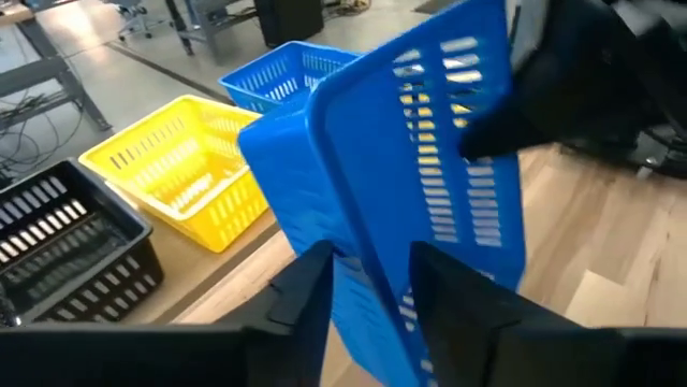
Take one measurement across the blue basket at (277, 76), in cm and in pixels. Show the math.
Physical span ≈ 11.9 cm
Edge pixels: (234, 101), (334, 48)
Span in pixels = √((334 - 234)² + (101 - 48)²) = 113 px
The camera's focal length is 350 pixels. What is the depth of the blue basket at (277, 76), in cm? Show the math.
Depth = focal length · physical span / span in pixels = 350 · 11.9 / 113 = 36.9 cm
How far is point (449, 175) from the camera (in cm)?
17.3
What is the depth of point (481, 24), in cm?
13.4
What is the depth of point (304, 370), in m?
0.062
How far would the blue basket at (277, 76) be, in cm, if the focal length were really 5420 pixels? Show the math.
Depth = focal length · physical span / span in pixels = 5420 · 11.9 / 113 = 570.8 cm
